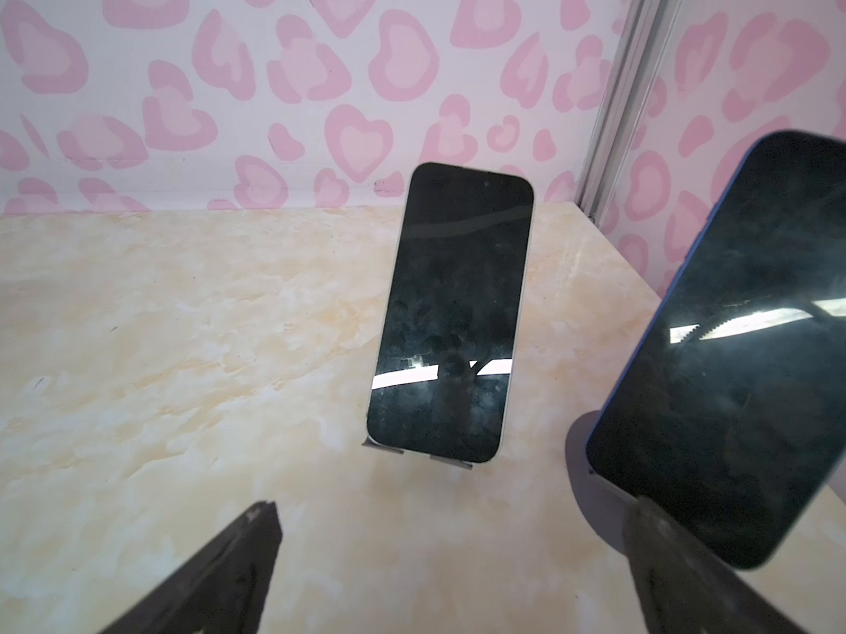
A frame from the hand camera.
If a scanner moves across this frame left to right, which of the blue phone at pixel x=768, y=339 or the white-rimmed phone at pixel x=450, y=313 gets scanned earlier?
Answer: the white-rimmed phone
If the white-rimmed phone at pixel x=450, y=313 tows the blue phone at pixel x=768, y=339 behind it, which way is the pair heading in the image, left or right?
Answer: left
